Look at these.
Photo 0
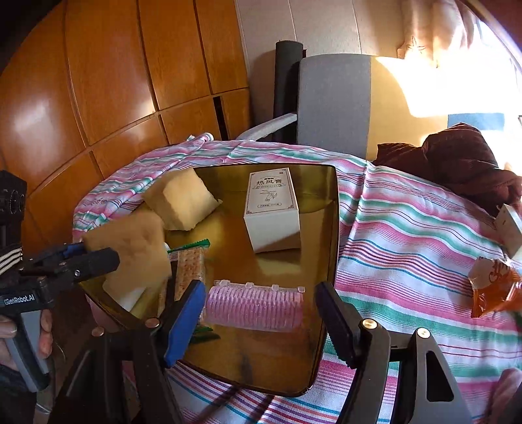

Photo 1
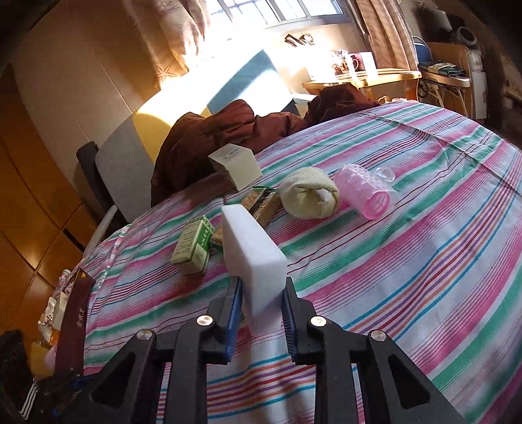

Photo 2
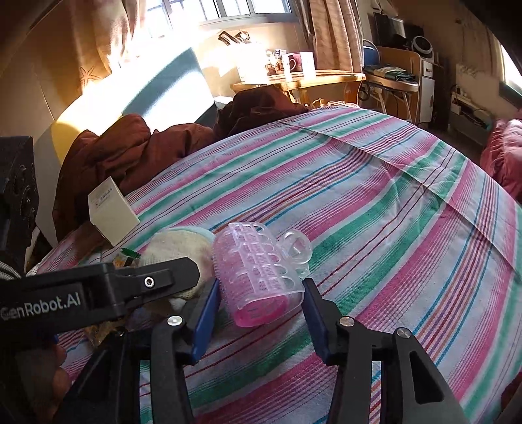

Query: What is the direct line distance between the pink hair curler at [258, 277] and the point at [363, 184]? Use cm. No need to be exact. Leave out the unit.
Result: 15
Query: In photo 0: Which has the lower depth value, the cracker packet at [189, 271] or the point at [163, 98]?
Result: cracker packet at [189, 271]
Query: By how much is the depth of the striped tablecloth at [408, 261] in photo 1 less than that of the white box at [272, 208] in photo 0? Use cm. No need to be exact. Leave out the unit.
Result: 6
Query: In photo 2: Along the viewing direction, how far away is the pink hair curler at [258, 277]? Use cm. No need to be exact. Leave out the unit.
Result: 10
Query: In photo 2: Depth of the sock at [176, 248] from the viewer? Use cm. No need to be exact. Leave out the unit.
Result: 13
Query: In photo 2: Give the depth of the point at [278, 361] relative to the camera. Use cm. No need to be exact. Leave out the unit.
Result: 9
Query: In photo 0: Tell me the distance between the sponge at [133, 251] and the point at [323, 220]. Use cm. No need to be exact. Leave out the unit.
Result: 21
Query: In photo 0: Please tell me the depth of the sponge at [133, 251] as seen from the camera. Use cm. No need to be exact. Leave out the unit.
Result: 15
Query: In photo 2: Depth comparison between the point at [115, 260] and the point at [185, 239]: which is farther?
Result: point at [115, 260]
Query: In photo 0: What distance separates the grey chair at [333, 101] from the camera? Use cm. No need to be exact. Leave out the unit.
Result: 72
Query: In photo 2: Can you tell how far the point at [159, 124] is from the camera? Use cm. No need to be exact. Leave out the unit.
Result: 63
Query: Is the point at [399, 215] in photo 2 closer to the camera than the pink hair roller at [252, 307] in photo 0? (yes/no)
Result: no
